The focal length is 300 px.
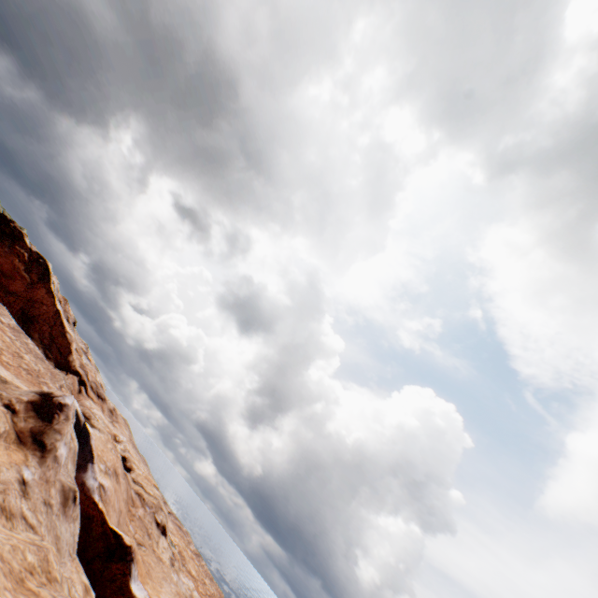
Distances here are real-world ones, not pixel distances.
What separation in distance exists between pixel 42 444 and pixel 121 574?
1195 centimetres

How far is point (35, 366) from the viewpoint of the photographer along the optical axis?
26.8 metres

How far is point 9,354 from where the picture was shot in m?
24.7

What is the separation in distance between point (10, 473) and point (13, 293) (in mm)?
35724

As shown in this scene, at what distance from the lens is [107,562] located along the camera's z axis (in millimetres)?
22094

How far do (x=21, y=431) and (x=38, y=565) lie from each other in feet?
28.6

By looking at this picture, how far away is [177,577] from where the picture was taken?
32125 millimetres

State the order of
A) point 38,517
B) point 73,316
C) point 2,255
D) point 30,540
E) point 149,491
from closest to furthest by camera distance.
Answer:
1. point 30,540
2. point 38,517
3. point 149,491
4. point 2,255
5. point 73,316

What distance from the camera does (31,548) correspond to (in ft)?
39.6

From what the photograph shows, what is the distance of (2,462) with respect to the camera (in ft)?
48.9

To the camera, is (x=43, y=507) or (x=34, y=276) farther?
(x=34, y=276)

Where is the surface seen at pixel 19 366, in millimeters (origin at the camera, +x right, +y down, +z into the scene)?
(-23062, 5583, 24641)

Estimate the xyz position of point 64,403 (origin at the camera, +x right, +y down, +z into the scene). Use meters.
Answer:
(-16.31, 7.23, 20.75)

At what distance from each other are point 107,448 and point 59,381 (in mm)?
7990

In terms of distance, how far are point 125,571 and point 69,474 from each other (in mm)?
8416

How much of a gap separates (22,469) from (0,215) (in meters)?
44.8

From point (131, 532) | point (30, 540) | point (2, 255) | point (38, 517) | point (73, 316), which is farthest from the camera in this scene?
point (73, 316)

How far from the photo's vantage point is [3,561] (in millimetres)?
10227

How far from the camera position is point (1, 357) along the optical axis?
23.5 m

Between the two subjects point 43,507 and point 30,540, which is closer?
point 30,540

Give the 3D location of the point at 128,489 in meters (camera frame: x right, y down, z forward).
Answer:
(-18.00, 20.07, 31.56)

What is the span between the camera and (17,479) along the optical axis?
1502cm

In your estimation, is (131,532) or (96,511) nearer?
(96,511)
